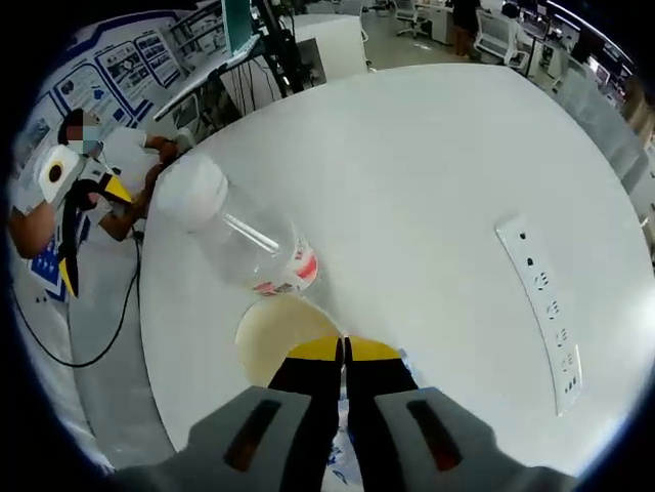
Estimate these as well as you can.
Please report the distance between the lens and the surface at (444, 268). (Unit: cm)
Somewhere near 20.4cm.
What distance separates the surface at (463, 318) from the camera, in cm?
17.9cm.
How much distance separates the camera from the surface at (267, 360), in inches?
Its depth is about 4.4in.
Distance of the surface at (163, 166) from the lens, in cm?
Roughly 64.5cm.
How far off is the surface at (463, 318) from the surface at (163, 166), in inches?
It's about 41.4in.
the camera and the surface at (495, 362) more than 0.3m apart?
No.
